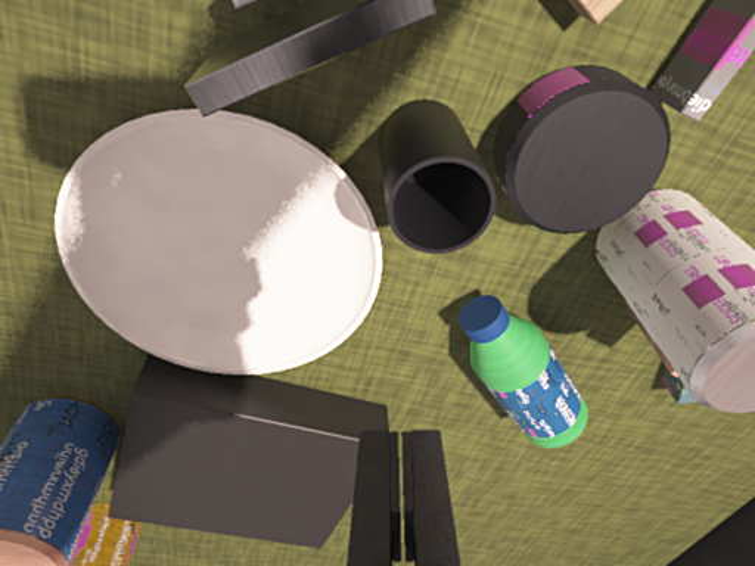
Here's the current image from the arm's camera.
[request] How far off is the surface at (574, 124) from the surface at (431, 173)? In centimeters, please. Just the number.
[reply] 7.9
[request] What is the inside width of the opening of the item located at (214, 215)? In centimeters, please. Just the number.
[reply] 18.3
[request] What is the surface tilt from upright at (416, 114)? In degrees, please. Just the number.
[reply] 0
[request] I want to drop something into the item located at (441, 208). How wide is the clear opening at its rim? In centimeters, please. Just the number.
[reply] 4.4
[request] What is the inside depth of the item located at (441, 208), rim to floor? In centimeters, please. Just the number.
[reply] 7.0
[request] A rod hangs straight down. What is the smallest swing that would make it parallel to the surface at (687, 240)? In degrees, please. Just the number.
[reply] 0
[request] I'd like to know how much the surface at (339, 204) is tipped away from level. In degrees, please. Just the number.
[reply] 22
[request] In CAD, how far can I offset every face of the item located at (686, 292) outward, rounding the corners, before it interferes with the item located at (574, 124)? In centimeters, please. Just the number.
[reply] 1.5
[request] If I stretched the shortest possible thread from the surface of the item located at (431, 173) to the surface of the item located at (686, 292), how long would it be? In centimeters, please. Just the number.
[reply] 10.4
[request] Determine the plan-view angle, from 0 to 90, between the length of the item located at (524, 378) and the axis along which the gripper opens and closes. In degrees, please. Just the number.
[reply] 59
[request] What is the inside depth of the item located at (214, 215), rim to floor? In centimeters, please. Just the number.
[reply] 1.3
